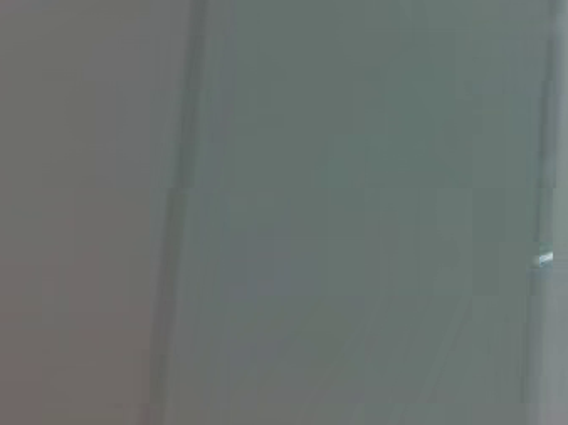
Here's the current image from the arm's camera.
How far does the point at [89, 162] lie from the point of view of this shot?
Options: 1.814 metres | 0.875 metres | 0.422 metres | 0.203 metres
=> 0.422 metres
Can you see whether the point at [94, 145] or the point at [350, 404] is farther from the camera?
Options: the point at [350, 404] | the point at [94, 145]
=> the point at [350, 404]
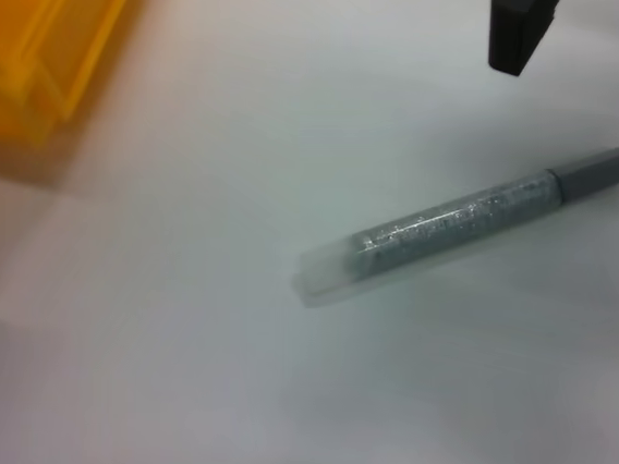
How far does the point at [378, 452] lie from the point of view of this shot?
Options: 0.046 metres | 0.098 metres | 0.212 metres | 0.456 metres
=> 0.212 metres
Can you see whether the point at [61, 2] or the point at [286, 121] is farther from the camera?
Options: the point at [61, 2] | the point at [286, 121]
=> the point at [286, 121]
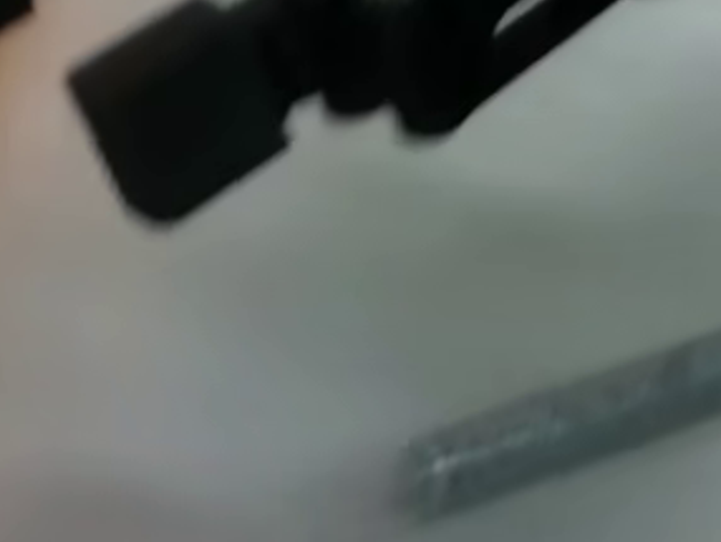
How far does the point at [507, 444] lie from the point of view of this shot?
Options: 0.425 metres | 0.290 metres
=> 0.290 metres
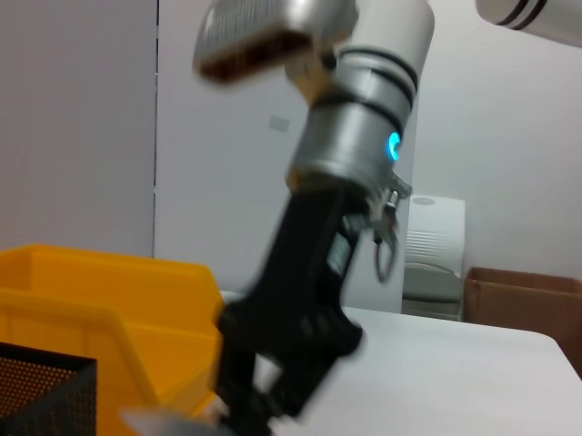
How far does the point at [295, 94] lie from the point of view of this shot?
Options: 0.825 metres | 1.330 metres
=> 0.825 metres
